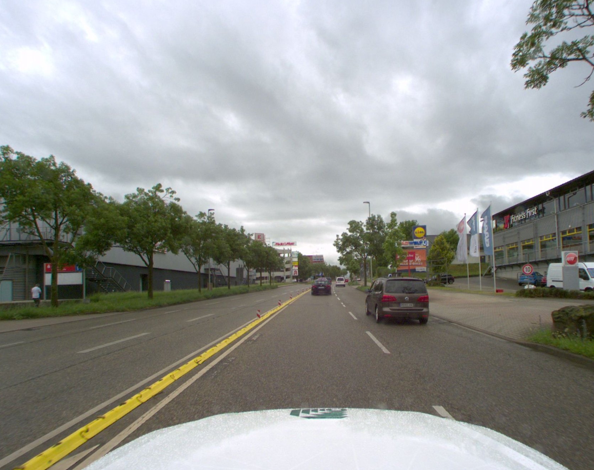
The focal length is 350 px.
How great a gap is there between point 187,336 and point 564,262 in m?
21.6

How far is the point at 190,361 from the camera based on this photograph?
237 inches

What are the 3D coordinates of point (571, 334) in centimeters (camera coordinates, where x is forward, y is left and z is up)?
(666, -565, -201)

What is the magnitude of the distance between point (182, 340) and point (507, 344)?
25.7 feet

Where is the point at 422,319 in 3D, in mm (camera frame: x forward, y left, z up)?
(11036, -4173, -2761)

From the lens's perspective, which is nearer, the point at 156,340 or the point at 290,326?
the point at 156,340

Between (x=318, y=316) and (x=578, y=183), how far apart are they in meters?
38.9

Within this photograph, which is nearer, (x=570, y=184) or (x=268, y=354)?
(x=268, y=354)

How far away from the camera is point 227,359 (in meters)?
6.51

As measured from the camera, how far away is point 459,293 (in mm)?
22686

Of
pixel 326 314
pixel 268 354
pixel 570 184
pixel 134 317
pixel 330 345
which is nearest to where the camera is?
pixel 268 354

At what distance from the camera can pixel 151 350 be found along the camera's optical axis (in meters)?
7.60

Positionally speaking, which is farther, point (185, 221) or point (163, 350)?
point (185, 221)

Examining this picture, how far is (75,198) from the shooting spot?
19.2 meters

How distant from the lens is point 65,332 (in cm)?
1208

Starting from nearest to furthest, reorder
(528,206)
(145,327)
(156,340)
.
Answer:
(156,340), (145,327), (528,206)

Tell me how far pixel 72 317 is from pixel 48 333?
658 centimetres

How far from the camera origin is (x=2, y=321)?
16.4 m

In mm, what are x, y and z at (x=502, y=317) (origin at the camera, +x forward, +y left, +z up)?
(10961, -6875, -2723)

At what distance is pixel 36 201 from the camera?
1784cm

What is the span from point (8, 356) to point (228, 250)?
30.6 metres

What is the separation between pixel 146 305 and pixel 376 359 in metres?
21.3

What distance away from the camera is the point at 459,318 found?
11793mm
